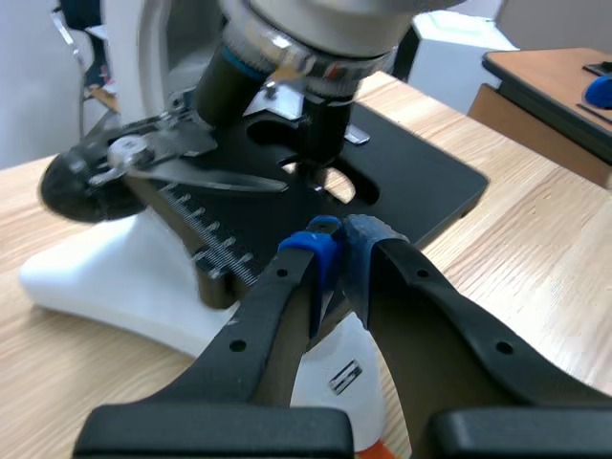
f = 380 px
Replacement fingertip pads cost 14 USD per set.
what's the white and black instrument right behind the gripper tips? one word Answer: Microscope
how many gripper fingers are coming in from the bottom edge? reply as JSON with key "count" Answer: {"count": 2}
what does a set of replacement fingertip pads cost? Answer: A set costs 14 USD.
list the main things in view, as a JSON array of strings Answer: ["microscope", "gripper fingers with blue tips", "light wooden table", "brown surface at top right", "blue object at right edge"]
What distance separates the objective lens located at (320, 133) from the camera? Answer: Relative to the camera, the objective lens located at (320, 133) sits at a depth of 16.0 cm.
